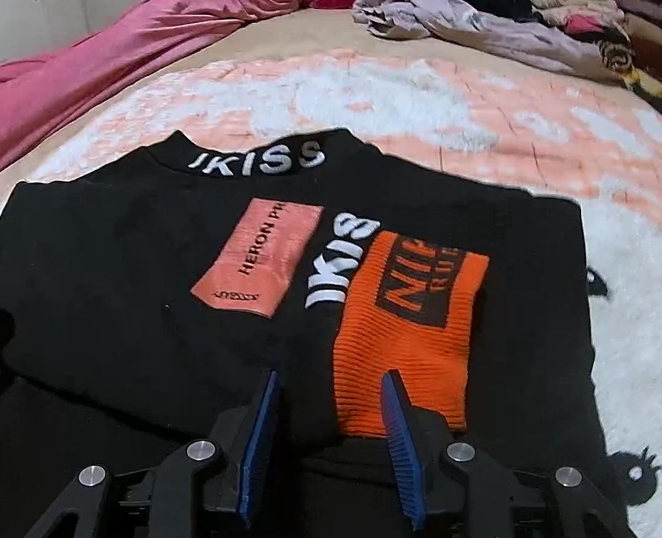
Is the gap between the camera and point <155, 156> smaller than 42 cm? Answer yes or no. yes
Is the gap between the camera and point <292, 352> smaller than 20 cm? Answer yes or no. yes
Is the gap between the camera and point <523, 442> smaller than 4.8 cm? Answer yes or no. no
